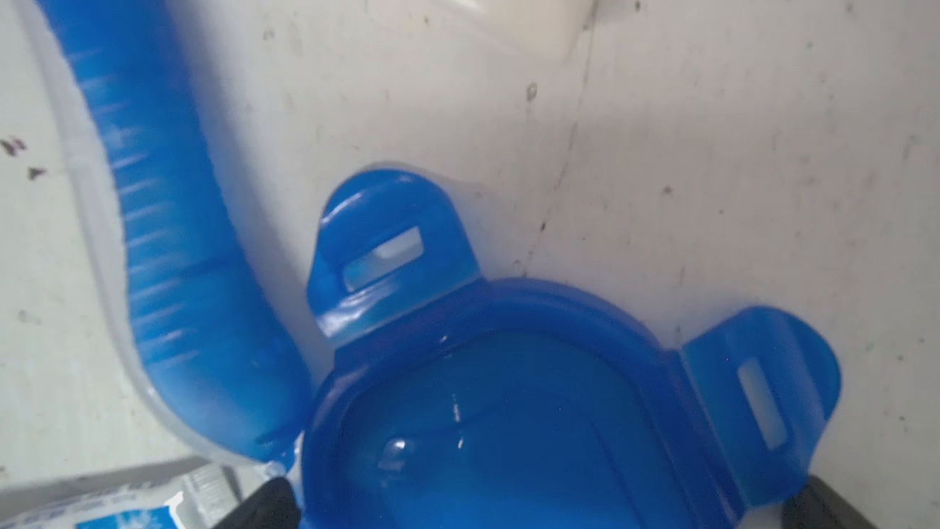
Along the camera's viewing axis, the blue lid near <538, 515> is 0.09 m out.
